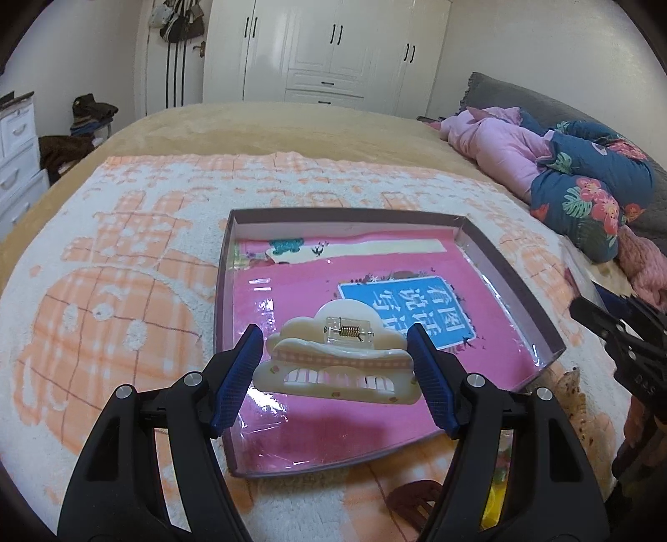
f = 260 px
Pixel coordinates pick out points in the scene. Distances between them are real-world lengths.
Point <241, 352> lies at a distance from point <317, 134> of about 0.712 m.
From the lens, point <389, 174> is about 0.484 m away.
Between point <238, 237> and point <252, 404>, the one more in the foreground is point <252, 404>.
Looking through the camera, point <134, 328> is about 0.155 m away.
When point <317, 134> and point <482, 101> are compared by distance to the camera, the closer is point <317, 134>.
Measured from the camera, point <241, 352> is 0.090 m away.
